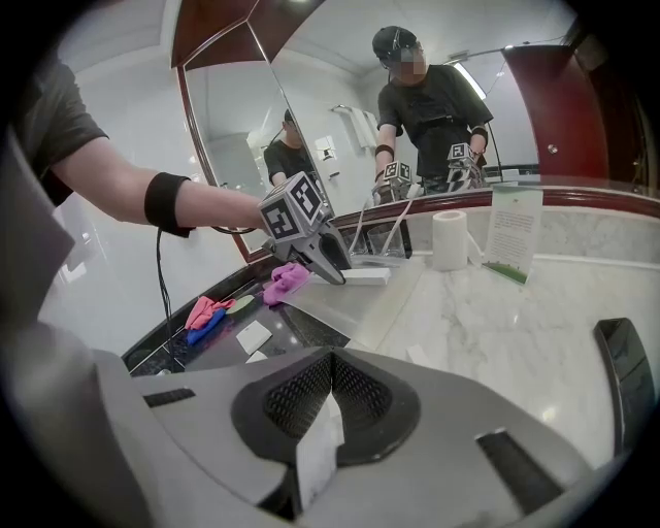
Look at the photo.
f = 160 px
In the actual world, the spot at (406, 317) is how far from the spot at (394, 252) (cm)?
17.7 cm.
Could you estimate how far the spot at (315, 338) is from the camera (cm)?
25.3 cm.
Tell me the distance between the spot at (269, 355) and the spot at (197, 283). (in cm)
45.0 cm.
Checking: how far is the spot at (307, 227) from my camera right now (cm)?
21.2 cm.
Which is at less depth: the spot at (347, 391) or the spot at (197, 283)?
The spot at (347, 391).
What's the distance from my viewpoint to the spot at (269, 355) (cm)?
25.0 cm.
